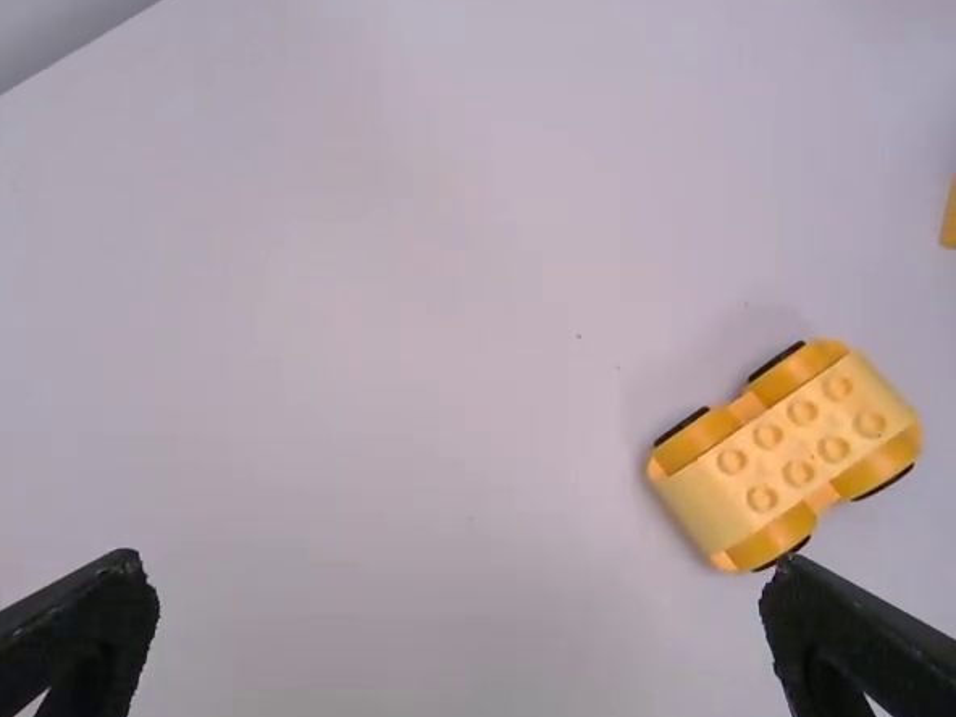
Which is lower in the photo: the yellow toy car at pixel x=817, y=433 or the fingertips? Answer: The fingertips.
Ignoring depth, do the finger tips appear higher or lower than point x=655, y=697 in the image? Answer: Higher.
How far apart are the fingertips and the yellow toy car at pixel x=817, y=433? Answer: 7.3 inches.
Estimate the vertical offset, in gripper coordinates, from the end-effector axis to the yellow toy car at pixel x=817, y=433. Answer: Down by 2.0 inches.
